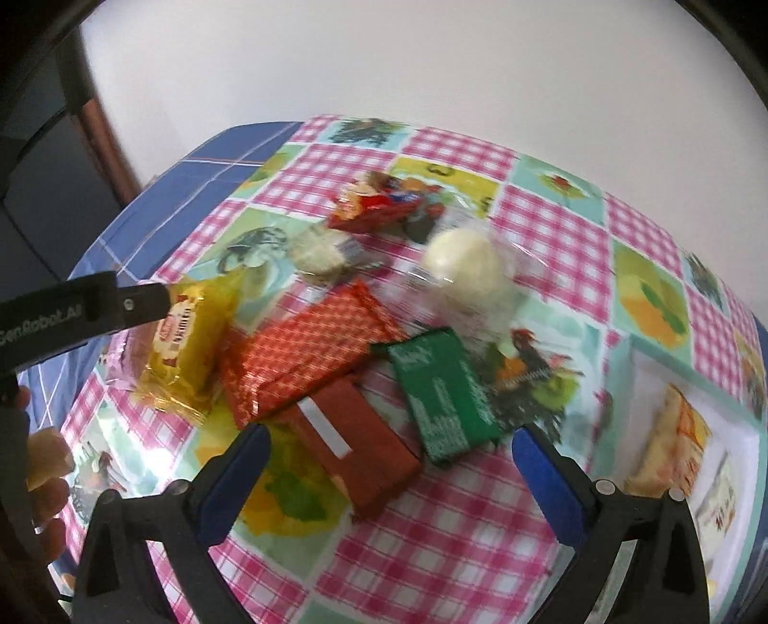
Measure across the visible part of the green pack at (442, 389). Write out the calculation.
True size ~ 4.0 cm
Edge pixels: (408, 405), (475, 375)
Size in the image = sqrt((475 - 408)**2 + (405 - 375)**2) = 73 px
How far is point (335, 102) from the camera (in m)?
0.342
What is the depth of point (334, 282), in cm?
20.6
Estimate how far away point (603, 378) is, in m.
0.175
